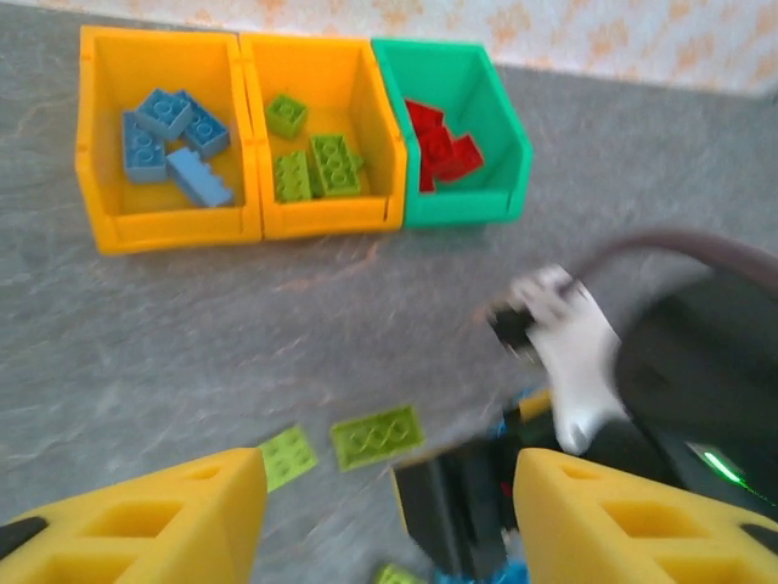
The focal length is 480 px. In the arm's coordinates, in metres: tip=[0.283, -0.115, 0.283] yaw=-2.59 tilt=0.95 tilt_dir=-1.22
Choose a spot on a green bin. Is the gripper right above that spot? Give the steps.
Green bin: pixel (464, 209)
Where the gripper would land: (289, 515)
Gap right in the picture ≈ 0.134 m
Gap up in the picture ≈ 0.254 m
Picture right, in the arm's axes = (cos(yaw), sin(yaw)) = (cos(-2.59), sin(-2.59)) = (-0.852, -0.524)
Picture up, in the arm's axes = (-sin(yaw), cos(yaw)) = (0.524, -0.852)
Move = gap right × picture right + gap up × picture up = 0.134 × (-0.852, -0.524) + 0.254 × (0.524, -0.852) = (0.019, -0.287) m
Goal = tip + move = (0.283, -0.115) + (0.019, -0.287) = (0.302, -0.402) m
Distance to move = √(0.019² + (-0.287)²) = 0.288 m
Lined up (within 0.02 m)? 0.288 ≥ 0.02, so no
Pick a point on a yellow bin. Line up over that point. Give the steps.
Yellow bin: pixel (328, 219)
Where the gripper would land: (289, 515)
Gap right in the picture ≈ 0.011 m
Gap up in the picture ≈ 0.224 m
Picture right, in the arm's axes = (cos(yaw), sin(yaw)) = (cos(-2.59), sin(-2.59)) = (-0.852, -0.524)
Picture up, in the arm's axes = (-sin(yaw), cos(yaw)) = (0.524, -0.852)
Move = gap right × picture right + gap up × picture up = 0.011 × (-0.852, -0.524) + 0.224 × (0.524, -0.852) = (0.108, -0.197) m
Goal = tip + move = (0.283, -0.115) + (0.108, -0.197) = (0.391, -0.312) m
Distance to move = √(0.108² + (-0.197)²) = 0.225 m
Lined up already (within 0.02 m)? 0.225 ≥ 0.02, so no
